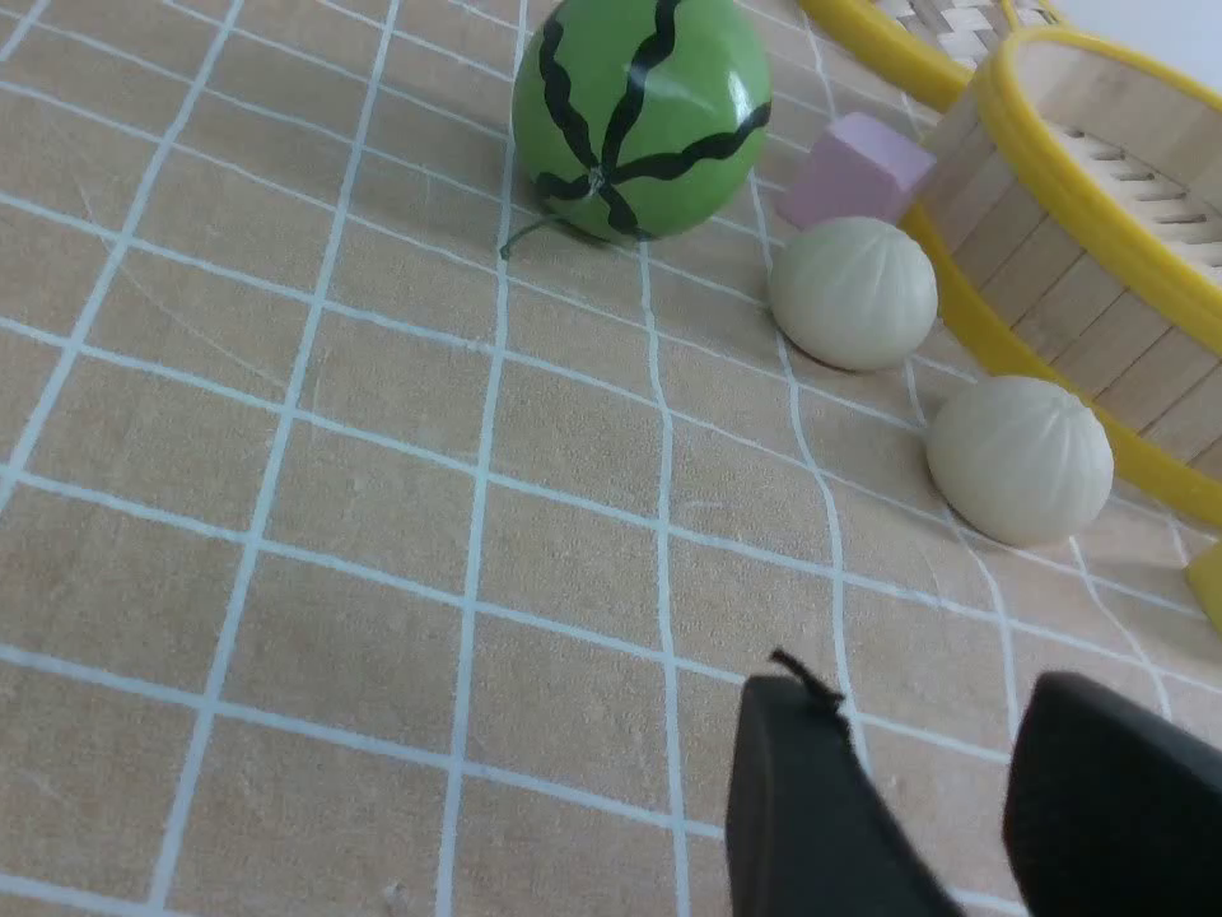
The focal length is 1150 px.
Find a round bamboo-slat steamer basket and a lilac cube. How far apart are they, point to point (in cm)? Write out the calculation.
Round bamboo-slat steamer basket: pixel (1041, 293), depth ~ 37.7 cm
Lilac cube: pixel (858, 167), depth ~ 38.3 cm
Difference in the image plane ~ 7.2 cm
Depth difference = 38.3 - 37.7 = 0.6 cm
Total distance = sqrt(difference in the image plane**2 + depth difference**2) = sqrt(7.2**2 + 0.6**2) = 7.2 cm
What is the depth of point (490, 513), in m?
0.251
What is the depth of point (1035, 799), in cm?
10.8
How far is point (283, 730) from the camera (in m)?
0.195
